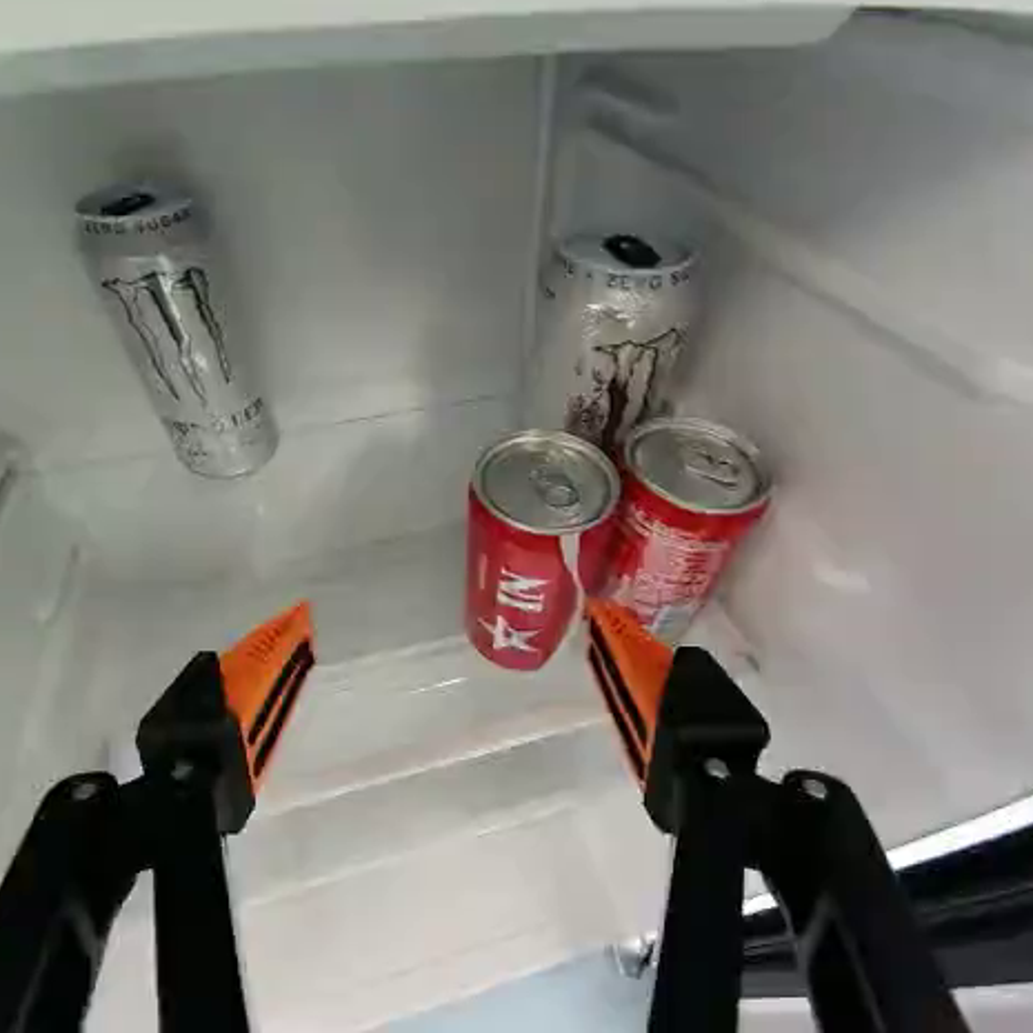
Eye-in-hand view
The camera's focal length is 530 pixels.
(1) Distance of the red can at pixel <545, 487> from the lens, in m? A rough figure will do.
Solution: About 0.19 metres.
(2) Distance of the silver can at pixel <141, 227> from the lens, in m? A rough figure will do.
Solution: About 0.24 metres.
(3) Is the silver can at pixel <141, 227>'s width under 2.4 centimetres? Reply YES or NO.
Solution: NO.
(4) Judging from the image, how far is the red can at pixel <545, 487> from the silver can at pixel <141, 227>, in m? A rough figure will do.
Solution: About 0.21 metres.
